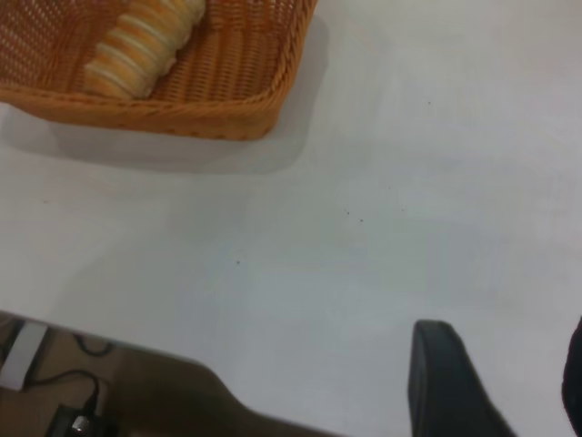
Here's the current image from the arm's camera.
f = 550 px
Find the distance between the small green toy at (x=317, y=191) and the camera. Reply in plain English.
I'd need a view that shows the small green toy, and this one doesn't.
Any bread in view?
yep
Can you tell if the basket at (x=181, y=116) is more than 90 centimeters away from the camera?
nope
